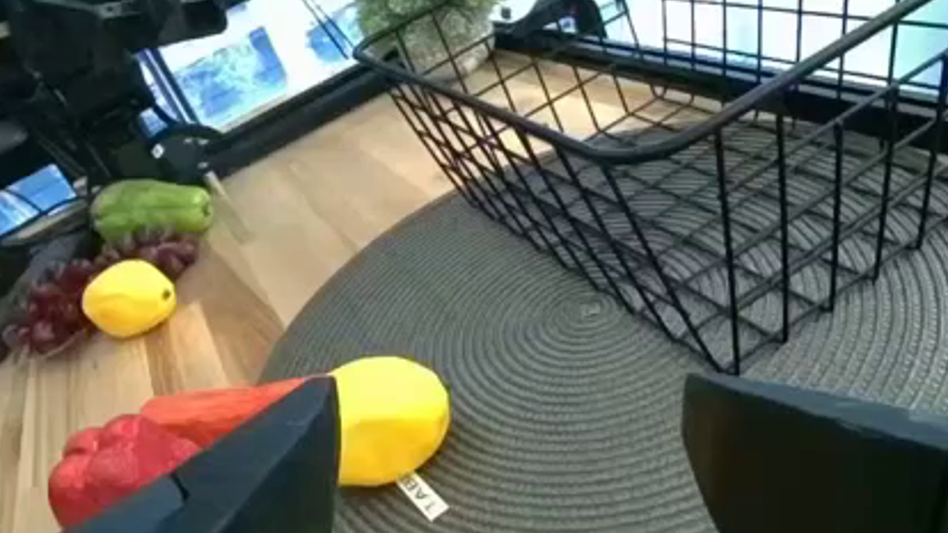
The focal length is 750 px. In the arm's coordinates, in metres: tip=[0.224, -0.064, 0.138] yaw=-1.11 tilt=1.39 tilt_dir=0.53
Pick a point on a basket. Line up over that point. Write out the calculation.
Basket: pixel (720, 126)
Spot straight below the gripper: below the picture
Gap right in the picture ≈ 0.065 m
Gap up in the picture ≈ 0.132 m
Picture right, in the arm's axes = (cos(yaw), sin(yaw)) = (cos(-1.11), sin(-1.11)) = (0.445, -0.896)
Picture up, in the arm's axes = (-sin(yaw), cos(yaw)) = (0.896, 0.445)
Move = gap right × picture right + gap up × picture up = 0.065 × (0.445, -0.896) + 0.132 × (0.896, 0.445) = (0.147, 0.001) m
Goal = tip + move = (0.224, -0.064) + (0.147, 0.001) = (0.371, -0.063) m
Distance to move = √(0.147² + 0.001²) = 0.147 m
Lined up before the move (within 0.02 m)? 0.147 ≥ 0.02, so no
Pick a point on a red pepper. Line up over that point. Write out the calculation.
Red pepper: pixel (120, 456)
Spot straight below the gripper: below the picture
Gap right in the picture ≈ -0.182 m
Gap up in the picture ≈ 0.131 m
Picture right, in the arm's axes = (cos(yaw), sin(yaw)) = (cos(-1.11), sin(-1.11)) = (0.445, -0.896)
Picture up, in the arm's axes = (-sin(yaw), cos(yaw)) = (0.896, 0.445)
Move = gap right × picture right + gap up × picture up = -0.182 × (0.445, -0.896) + 0.131 × (0.896, 0.445) = (0.036, 0.221) m
Goal = tip + move = (0.224, -0.064) + (0.036, 0.221) = (0.260, 0.157) m
Distance to move = √(0.036² + 0.221²) = 0.224 m
Lined up before the move (within 0.02 m)? 0.224 ≥ 0.02, so no
